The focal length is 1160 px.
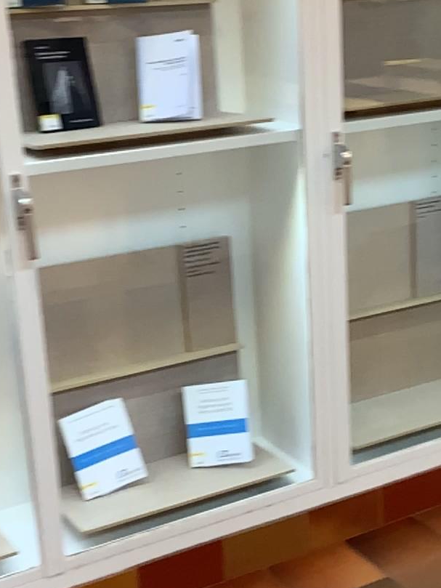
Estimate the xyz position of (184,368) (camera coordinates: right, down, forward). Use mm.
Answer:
(-100, 206, 3263)

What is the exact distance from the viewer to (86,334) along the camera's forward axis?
3.11m

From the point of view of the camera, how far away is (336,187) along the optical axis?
3.01m

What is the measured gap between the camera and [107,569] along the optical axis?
2888mm

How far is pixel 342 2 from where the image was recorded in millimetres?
3244

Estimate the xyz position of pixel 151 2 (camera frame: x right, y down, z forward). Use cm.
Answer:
(-17, -74, 296)

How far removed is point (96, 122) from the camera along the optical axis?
112 inches

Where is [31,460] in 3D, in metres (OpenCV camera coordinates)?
(-0.43, 0.38, 2.73)

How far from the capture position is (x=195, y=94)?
119 inches

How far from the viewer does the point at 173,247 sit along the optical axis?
3191 mm

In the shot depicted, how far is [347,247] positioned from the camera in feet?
11.3

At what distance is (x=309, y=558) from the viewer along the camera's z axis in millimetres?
3101
